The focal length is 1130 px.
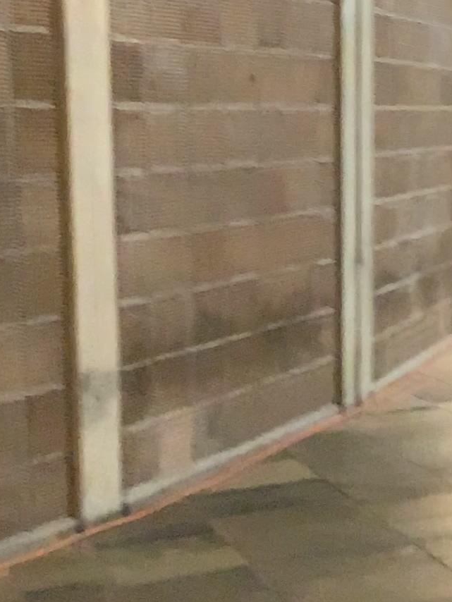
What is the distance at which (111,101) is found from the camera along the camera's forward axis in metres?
4.21

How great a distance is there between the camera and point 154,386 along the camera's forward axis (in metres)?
4.56

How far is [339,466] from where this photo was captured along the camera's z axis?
4958mm

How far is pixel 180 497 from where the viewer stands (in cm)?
459

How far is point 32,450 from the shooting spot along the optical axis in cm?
409

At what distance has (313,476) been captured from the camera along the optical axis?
15.8 feet

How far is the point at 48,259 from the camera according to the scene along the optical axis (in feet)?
13.3

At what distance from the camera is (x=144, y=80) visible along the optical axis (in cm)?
435
